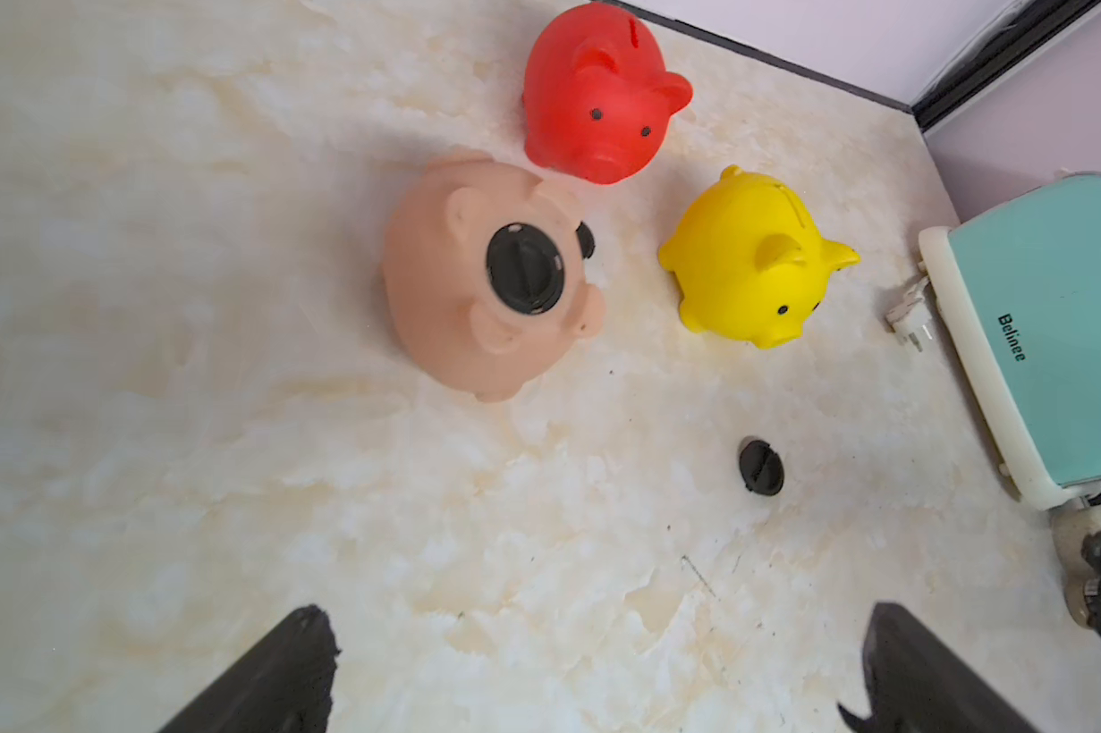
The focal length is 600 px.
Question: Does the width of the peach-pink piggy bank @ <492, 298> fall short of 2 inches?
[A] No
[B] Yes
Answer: [A] No

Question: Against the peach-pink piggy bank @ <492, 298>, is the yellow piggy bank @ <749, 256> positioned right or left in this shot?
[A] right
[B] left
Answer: [A] right

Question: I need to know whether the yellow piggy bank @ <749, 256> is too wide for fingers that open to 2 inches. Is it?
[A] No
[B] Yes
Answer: [B] Yes

